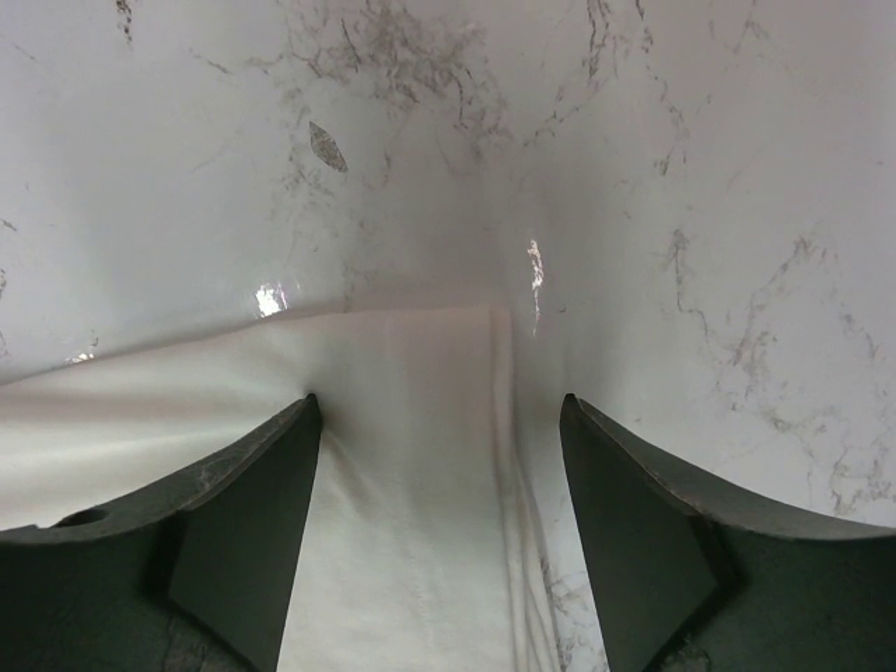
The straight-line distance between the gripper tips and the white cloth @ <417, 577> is 0.057 meters.
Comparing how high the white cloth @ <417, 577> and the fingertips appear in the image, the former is lower.
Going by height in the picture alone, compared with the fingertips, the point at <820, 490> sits lower.
